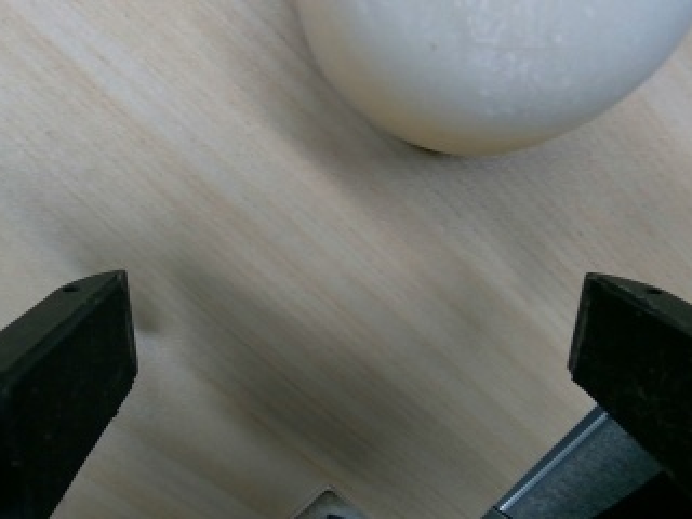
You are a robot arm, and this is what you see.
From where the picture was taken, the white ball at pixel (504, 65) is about 7.0 centimetres away.
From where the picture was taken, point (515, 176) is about 11.6 centimetres away.
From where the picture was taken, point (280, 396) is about 12.0 centimetres away.
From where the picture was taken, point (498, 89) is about 7.1 centimetres away.
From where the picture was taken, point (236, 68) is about 9.9 centimetres away.
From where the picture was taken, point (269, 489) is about 12.7 centimetres away.
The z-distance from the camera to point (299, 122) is 10.4 centimetres.
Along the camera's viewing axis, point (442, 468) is 13.4 centimetres out.
